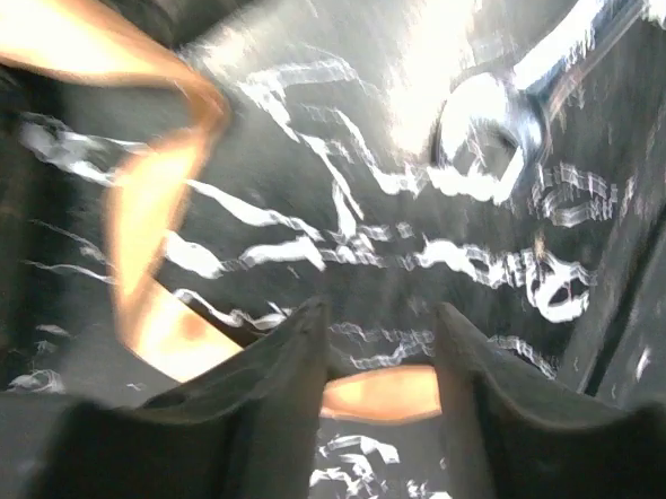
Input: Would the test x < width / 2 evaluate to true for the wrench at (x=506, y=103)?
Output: no
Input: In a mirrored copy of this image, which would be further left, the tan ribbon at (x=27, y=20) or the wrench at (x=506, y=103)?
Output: the wrench
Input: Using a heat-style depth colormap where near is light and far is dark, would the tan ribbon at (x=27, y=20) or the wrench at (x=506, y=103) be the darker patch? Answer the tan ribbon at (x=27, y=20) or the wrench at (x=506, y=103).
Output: the wrench
